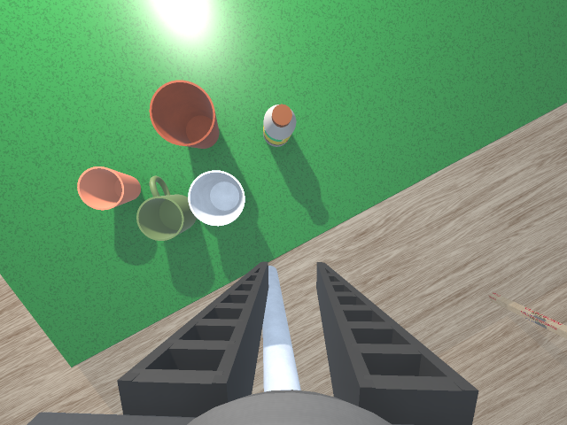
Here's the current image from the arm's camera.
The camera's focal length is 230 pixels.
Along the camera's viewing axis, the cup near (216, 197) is 18 inches out.
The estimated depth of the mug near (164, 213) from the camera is 18 inches.
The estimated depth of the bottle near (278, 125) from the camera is 14 inches.
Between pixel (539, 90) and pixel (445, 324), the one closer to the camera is pixel (539, 90).
